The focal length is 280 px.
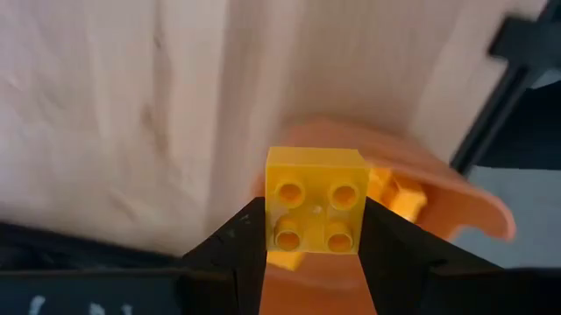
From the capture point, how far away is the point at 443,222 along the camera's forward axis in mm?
194

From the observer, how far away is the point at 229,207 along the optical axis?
10.37 inches

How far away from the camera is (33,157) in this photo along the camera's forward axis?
0.800 feet

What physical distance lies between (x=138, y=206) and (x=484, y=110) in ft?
0.99

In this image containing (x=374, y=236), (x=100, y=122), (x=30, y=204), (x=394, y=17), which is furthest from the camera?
(x=30, y=204)

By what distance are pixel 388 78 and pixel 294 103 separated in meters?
0.07

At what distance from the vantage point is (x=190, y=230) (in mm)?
280

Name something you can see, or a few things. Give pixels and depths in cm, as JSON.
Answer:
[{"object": "yellow block", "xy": [316, 199], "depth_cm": 8.9}]

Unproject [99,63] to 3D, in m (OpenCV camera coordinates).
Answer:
(-0.131, -0.069, 0.201)

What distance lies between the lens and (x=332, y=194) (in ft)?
0.28

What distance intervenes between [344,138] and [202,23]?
12.1 cm

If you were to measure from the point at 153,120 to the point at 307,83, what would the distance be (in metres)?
0.12

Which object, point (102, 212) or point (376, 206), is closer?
point (376, 206)

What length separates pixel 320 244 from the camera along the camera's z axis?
0.306 ft

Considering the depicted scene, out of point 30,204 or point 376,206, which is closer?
point 376,206

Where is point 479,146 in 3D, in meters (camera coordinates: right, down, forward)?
(0.152, -0.011, 0.218)

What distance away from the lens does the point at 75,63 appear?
201 mm

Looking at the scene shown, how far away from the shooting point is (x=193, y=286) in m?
0.04
